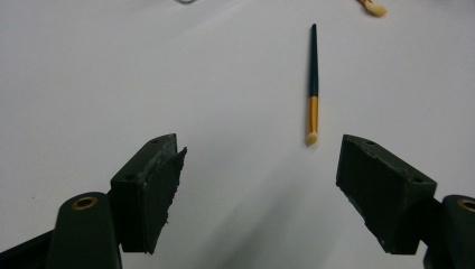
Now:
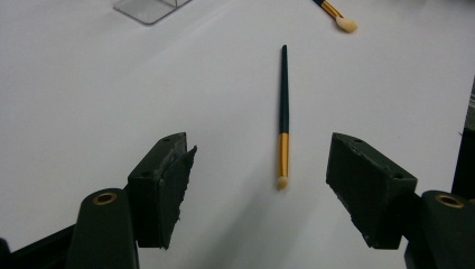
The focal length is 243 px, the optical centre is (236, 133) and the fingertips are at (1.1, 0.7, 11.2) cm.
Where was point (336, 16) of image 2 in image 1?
[365, 1]
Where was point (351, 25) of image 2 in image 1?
[380, 9]
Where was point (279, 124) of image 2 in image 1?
[309, 89]
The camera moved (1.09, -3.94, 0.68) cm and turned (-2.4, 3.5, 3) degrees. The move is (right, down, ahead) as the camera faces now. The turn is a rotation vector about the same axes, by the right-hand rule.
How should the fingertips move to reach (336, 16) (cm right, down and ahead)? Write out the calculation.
In image 1: (365, 1)
Lens distortion: small
Without the rotation = (365, 1) rotated by (2.4, -3.5, -3) degrees = (342, -15)
Shift in y = -15 − 16 = -31 px
Pixels from centre = -15 − 133 = -148 px
Depth = (focal length × move down − pixels from centre × move ahead) / shift = (243 × (-3.94) − (-148) × 0.68) / (-31) = (-957.42 − (-100.64)) / (-31) = -856.78 / (-31) = 27.6 cm
Right of the camera ≈ 11.5 cm
Down from the camera ≈ -13.5 cm
From the fingertips = (right, down, depth) − fingertips = (11.5, -13.5, 27.6) − (1.1, 0.7, 11.2) = (10.4, -14.2, 16.4) cm
Between the fingers? no
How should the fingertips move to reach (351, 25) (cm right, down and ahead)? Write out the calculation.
In image 1: (380, 9)
Lens distortion: small
Without the rotation = (380, 9) rotated by (2.4, -3.5, -3) degrees = (357, -7)
Shift in y = -7 − 25 = -32 px
Pixels from centre = -7 − 133 = -140 px
Depth = (focal length × move down − pixels from centre × move ahead) / shift = (243 × (-3.94) − (-140) × 0.68) / (-32) = (-957.42 − (-95.2)) / (-32) = -862.22 / (-32) = 26.9 cm
Right of the camera ≈ 12.8 cm
Down from the camera ≈ -12.2 cm
From the fingertips = (right, down, depth) − fingertips = (12.8, -12.2, 26.9) − (1.1, 0.7, 11.2) = (11.7, -12.9, 15.7) cm
Between the fingers? no
